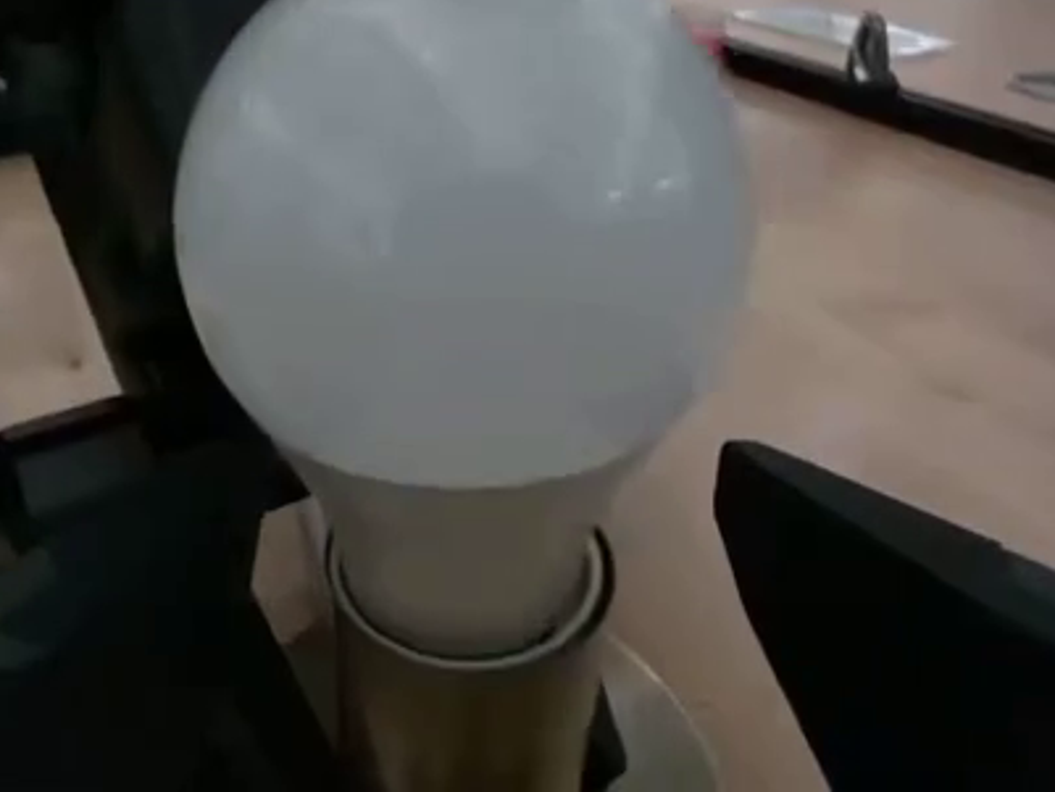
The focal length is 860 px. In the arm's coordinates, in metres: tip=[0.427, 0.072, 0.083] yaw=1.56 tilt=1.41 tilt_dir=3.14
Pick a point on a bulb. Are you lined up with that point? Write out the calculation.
Bulb: at (448, 214)
Spot straight below the gripper: (484, 466)
Gap right in the image: about -0.005 m
Gap up in the image: about -0.017 m (measured in the arm's xy plane; from this camera angle, the point appears above the landing spot)
Image right, in the arm's axes = (cos(yaw), sin(yaw)) = (cos(1.56), sin(1.56)) = (0.011, 1.000)
Image up, in the arm's axes = (-sin(yaw), cos(yaw)) = (-1.000, 0.011)
Move = gap right * image right + gap up * image up = -0.005 * (0.011, 1.000) + (-0.017) * (-1.000, 0.011) = (0.017, -0.005) m
Target = tip + move = (0.427, 0.072) + (0.017, -0.005) = (0.444, 0.067) m
Length of the move = sqrt(0.017^2 + (-0.005)^2) = 0.018 m
Lined up (within 0.02 m)? 0.018 < 0.02, so yes
